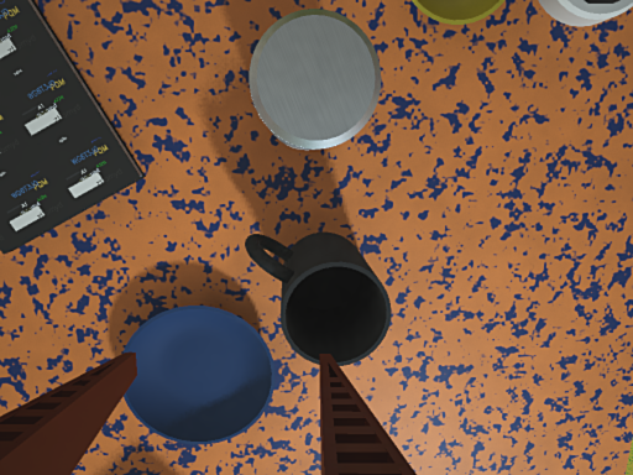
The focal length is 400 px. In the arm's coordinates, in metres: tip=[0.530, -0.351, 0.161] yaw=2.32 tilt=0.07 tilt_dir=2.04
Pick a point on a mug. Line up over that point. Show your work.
Mug: pixel (325, 296)
Where the gripper would land: (259, 251)
Offset right in the picture ~ 0.055 m
Offset up in the picture ~ -0.039 m
Picture right, in the arm's axes = (cos(yaw), sin(yaw)) = (cos(2.32), sin(2.32)) = (-0.681, 0.732)
Picture up, in the arm's axes = (-sin(yaw), cos(yaw)) = (-0.732, -0.681)
Move = offset right * picture right + offset up * picture up = 0.055 * (-0.681, 0.732) + (-0.039) * (-0.732, -0.681) = (-0.009, 0.067) m
New position = tip + move = (0.530, -0.351) + (-0.009, 0.067) = (0.521, -0.284) m
Distance to move = sqrt((-0.009)**2 + 0.067**2) = 0.068 m
Already lined up (within 0.02 m)? 0.068 >= 0.02, so no
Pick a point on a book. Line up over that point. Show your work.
Book: pixel (50, 132)
Where the gripper would land: (259, 251)
Offset right in the picture ~ -0.151 m
Offset up in the picture ~ 0.094 m
Picture right, in the arm's axes = (cos(yaw), sin(yaw)) = (cos(2.32), sin(2.32)) = (-0.681, 0.732)
Picture up, in the arm's axes = (-sin(yaw), cos(yaw)) = (-0.732, -0.681)
Move = offset right * picture right + offset up * picture up = -0.151 * (-0.681, 0.732) + 0.094 * (-0.732, -0.681) = (0.034, -0.175) m
New position = tip + move = (0.530, -0.351) + (0.034, -0.175) = (0.564, -0.526) m
Distance to move = sqrt(0.034**2 + (-0.175)**2) = 0.178 m
Already lined up (within 0.02 m)? 0.178 >= 0.02, so no
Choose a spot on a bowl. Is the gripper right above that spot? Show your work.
Bowl: pixel (199, 375)
Where the gripper would land: (259, 251)
Offset right in the picture ~ -0.054 m
Offset up in the picture ~ -0.110 m
Picture right, in the arm's axes = (cos(yaw), sin(yaw)) = (cos(2.32), sin(2.32)) = (-0.681, 0.732)
Picture up, in the arm's axes = (-sin(yaw), cos(yaw)) = (-0.732, -0.681)
Move = offset right * picture right + offset up * picture up = -0.054 * (-0.681, 0.732) + (-0.110) * (-0.732, -0.681) = (0.117, 0.035) m
New position = tip + move = (0.530, -0.351) + (0.117, 0.035) = (0.647, -0.316) m
Distance to move = sqrt(0.117**2 + 0.035**2) = 0.122 m
Lined up (within 0.02 m)? 0.122 >= 0.02, so no
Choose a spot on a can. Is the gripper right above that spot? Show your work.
Can: pixel (314, 79)
Where the gripper would land: (259, 251)
Offset right in the picture ~ 0.037 m
Offset up in the picture ~ 0.116 m
Picture right, in the arm's axes = (cos(yaw), sin(yaw)) = (cos(2.32), sin(2.32)) = (-0.681, 0.732)
Picture up, in the arm's axes = (-sin(yaw), cos(yaw)) = (-0.732, -0.681)
Move = offset right * picture right + offset up * picture up = 0.037 * (-0.681, 0.732) + 0.116 * (-0.732, -0.681) = (-0.110, -0.052) m
New position = tip + move = (0.530, -0.351) + (-0.110, -0.052) = (0.420, -0.403) m
Distance to move = sqrt((-0.110)**2 + (-0.052)**2) = 0.122 m
Lined up (within 0.02 m)? 0.122 >= 0.02, so no
